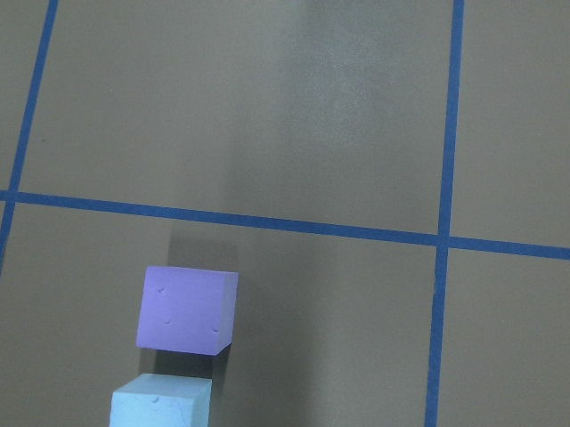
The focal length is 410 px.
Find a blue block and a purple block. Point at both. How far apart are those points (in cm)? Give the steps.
Blue block: at (153, 400), depth ≈ 29.5 cm
Purple block: at (189, 302), depth ≈ 30.5 cm
Gap in the image plane ≈ 7.3 cm
Depth gap = 30.5 - 29.5 = 1.0 cm
Straight-line distance = √(gap in the image plane² + depth gap²) = √(7.3² + 1.0²) = 7.4 cm
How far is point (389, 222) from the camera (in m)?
0.362
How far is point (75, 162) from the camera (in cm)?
38.9
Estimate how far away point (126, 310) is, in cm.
36.7
